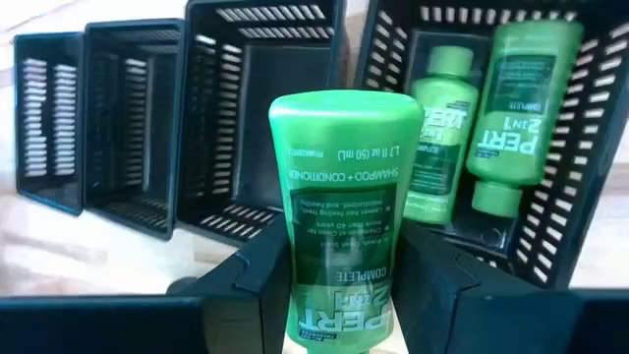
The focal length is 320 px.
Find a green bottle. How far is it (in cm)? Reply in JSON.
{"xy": [446, 96], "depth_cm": 17.1}
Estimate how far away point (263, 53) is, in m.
0.247
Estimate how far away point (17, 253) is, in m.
0.429
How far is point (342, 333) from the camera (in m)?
0.084
